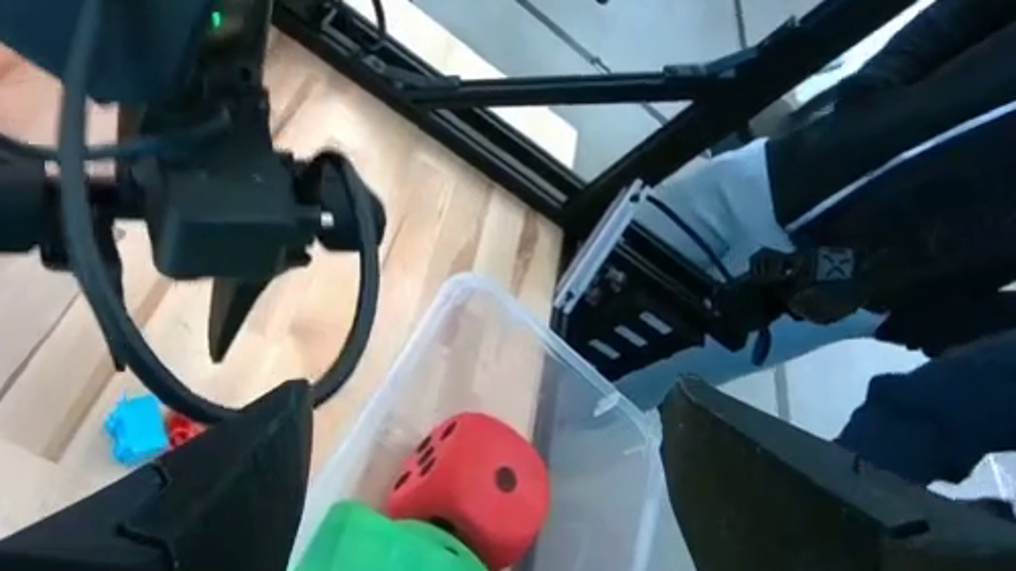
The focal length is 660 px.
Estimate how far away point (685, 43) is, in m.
3.356
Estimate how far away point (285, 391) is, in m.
0.099
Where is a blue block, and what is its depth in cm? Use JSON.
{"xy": [137, 427], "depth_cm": 36.9}
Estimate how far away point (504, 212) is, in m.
0.688
